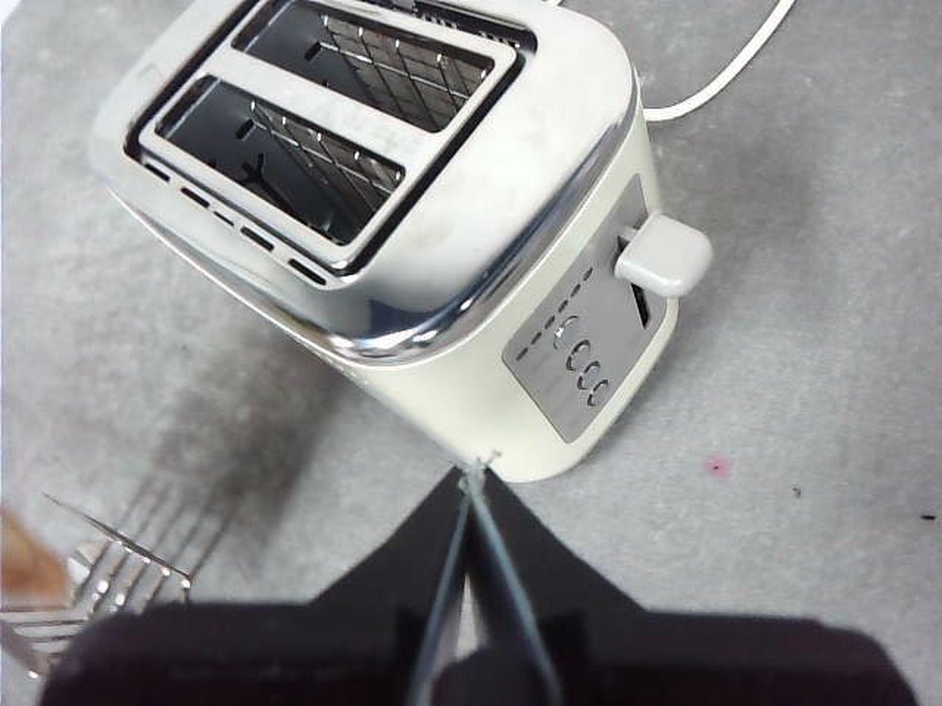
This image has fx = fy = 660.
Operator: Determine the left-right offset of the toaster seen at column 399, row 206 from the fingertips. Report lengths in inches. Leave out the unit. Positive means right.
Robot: -1.1
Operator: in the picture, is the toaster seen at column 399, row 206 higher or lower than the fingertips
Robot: higher
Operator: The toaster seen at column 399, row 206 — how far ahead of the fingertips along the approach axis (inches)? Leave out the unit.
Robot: 4.5
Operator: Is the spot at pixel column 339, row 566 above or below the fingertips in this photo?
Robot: below
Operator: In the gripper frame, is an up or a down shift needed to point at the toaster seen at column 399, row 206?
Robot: up
